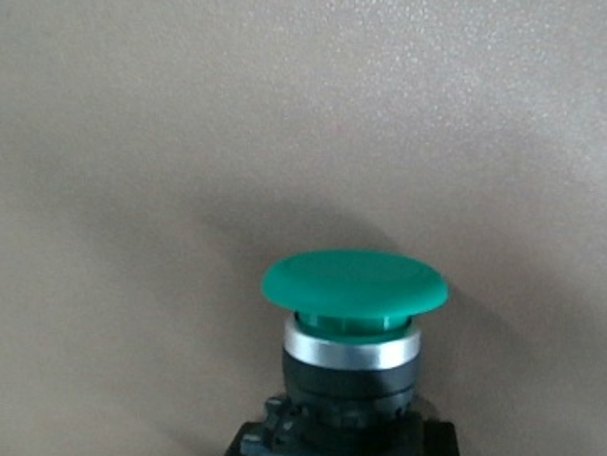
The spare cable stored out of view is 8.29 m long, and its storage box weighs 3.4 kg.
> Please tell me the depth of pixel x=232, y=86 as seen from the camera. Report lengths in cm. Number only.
16.0
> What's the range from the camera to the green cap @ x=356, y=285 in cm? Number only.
13.0
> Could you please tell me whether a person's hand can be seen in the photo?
No, there is no person's hand in the photo.
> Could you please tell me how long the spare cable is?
The spare cable is 8.29 m long.
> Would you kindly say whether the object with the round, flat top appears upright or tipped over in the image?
Upright in the image
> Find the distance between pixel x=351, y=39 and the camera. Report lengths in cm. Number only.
15.2
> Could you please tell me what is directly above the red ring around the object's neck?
The ring is actually silver rather than red, and a green part sits directly above it.
